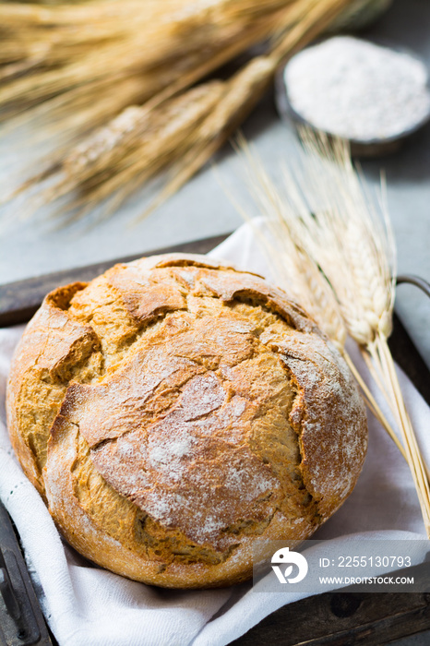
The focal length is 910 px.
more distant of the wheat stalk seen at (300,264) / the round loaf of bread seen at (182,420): The wheat stalk
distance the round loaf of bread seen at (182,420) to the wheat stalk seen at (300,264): 17.0 centimetres
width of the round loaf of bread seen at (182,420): 18.9 centimetres
